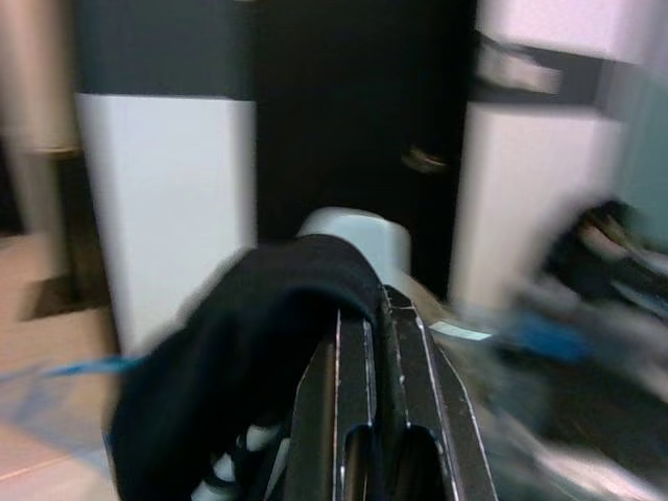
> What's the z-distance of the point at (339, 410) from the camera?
7 centimetres
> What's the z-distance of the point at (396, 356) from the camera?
8 centimetres
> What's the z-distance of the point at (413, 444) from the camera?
7 centimetres
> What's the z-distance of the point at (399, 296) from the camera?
10 centimetres
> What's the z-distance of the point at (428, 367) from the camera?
8 centimetres
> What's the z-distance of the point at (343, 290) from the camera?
9 centimetres
